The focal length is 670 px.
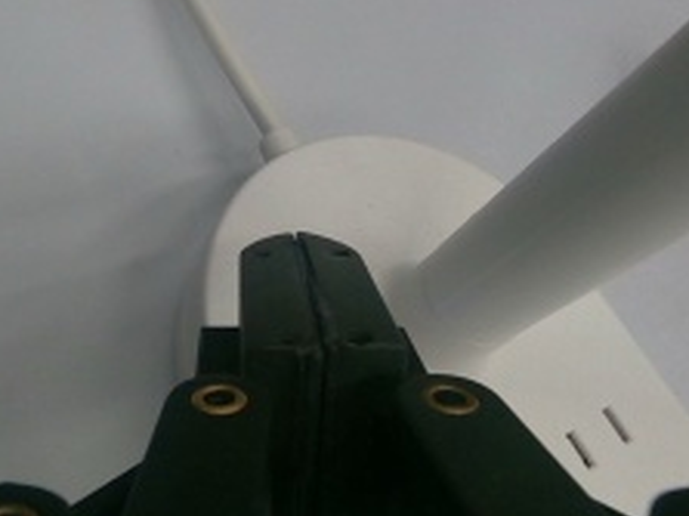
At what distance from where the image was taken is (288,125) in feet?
0.66

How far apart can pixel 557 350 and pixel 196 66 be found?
0.12 m

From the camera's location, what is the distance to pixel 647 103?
90 millimetres

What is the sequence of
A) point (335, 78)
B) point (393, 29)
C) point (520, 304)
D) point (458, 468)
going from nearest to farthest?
point (458, 468) < point (520, 304) < point (335, 78) < point (393, 29)

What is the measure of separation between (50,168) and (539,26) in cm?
19.8

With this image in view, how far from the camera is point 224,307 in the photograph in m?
0.13

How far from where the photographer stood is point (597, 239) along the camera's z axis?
4.06 inches

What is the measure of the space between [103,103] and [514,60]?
154 mm

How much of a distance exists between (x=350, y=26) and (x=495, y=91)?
56mm

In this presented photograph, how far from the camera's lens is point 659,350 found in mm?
218

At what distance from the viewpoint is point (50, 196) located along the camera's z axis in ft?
0.52

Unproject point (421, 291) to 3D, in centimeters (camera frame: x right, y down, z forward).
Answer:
(1.4, 0.6, 13.2)

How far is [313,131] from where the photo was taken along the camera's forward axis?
0.20 meters

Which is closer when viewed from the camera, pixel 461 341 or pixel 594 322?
pixel 461 341

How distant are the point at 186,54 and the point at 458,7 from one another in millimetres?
114

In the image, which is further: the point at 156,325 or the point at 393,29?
the point at 393,29

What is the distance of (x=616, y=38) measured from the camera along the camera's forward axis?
289 mm

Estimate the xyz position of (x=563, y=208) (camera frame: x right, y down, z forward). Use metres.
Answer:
(0.031, -0.007, 0.103)

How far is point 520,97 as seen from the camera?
0.816 feet

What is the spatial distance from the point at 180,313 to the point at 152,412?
0.99 inches

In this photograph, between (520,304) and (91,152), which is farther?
(91,152)

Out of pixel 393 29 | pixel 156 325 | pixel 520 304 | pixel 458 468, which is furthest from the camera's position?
pixel 393 29

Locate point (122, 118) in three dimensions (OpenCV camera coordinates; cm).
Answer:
(-6.1, -3.8, 17.6)
